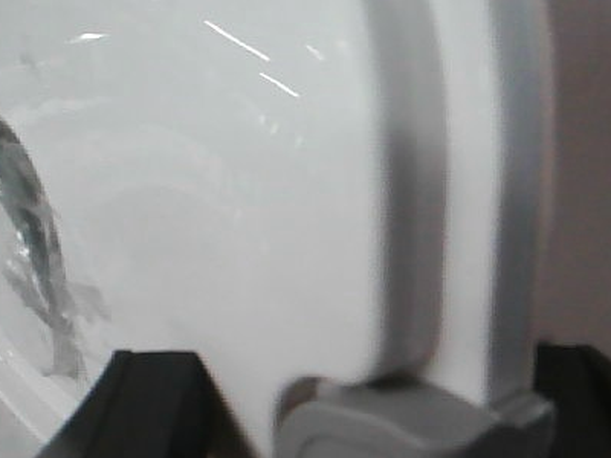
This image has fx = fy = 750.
Say the depth of the bin at pixel column 193, row 127.
A. 10.3 centimetres B. 14.9 centimetres
A
Say the depth of pixel column 74, row 182.
A. 13.7 centimetres B. 3.5 centimetres C. 6.9 centimetres
A
Say the depth of pixel column 168, row 177.
A. 7.7 centimetres B. 5.3 centimetres C. 11.1 centimetres D. 16.1 centimetres
C
